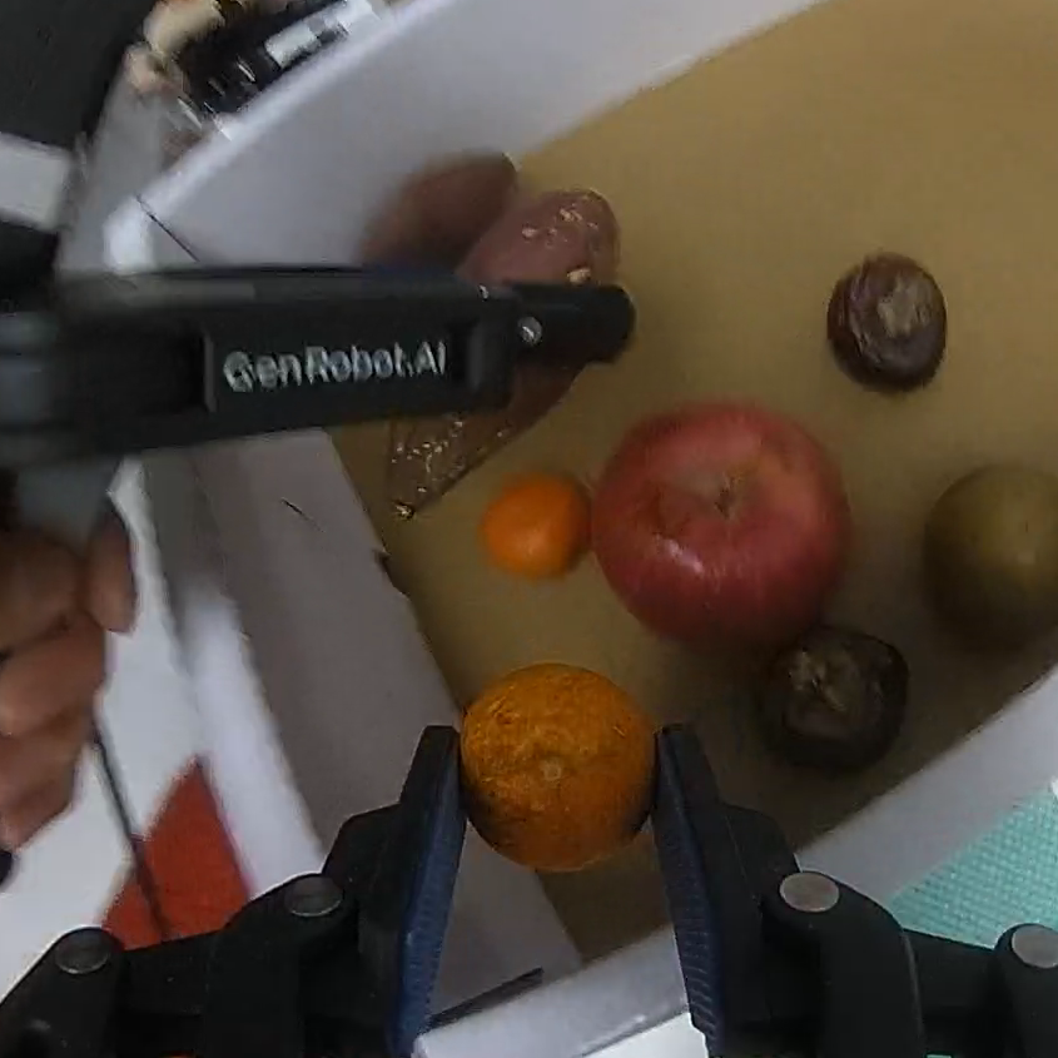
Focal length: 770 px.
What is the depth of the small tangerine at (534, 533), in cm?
22.8
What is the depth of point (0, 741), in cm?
11.8
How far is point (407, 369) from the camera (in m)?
0.105
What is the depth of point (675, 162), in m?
0.288
